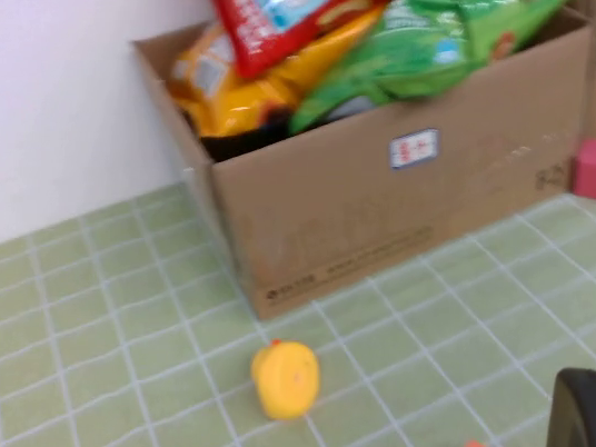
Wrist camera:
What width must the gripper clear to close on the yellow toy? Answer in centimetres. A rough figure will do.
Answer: 4
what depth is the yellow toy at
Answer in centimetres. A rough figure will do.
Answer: 44
